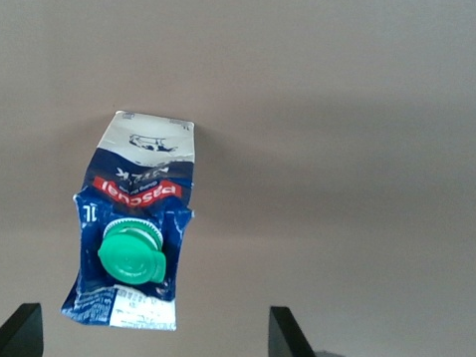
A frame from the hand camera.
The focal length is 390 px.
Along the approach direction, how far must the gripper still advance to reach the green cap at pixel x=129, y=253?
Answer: 29mm
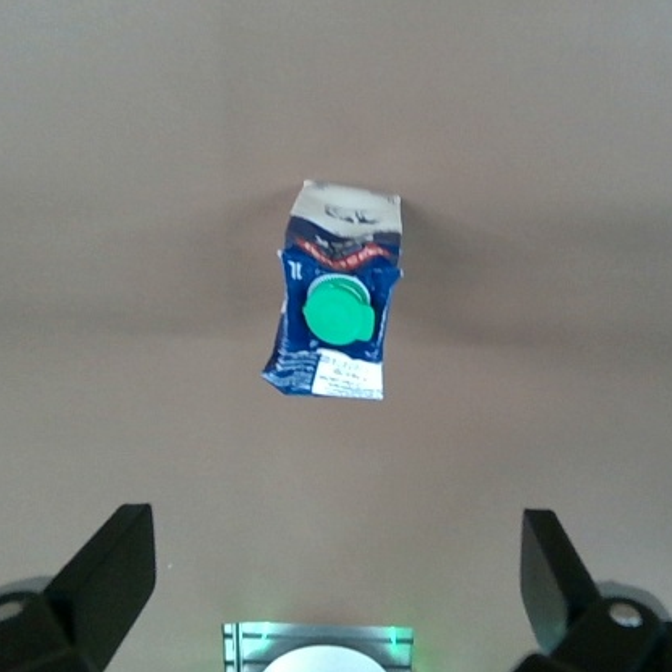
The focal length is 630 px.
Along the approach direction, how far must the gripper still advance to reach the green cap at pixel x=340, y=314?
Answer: 146mm
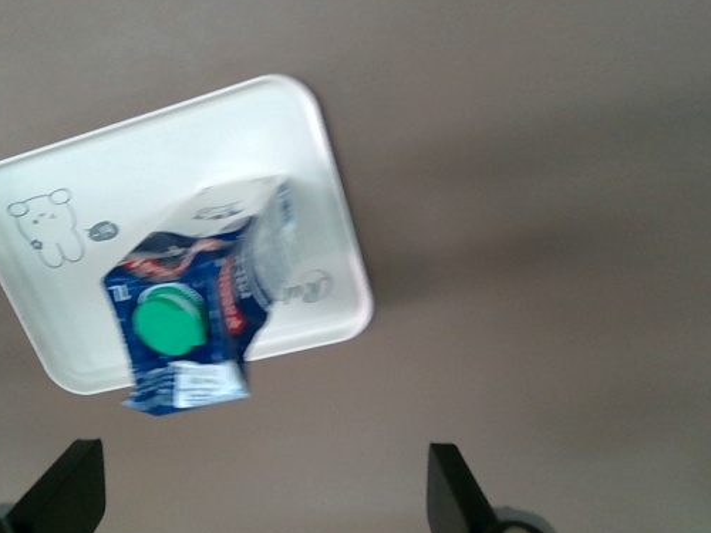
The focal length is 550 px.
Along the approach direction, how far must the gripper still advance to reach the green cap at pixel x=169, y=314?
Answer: 94mm
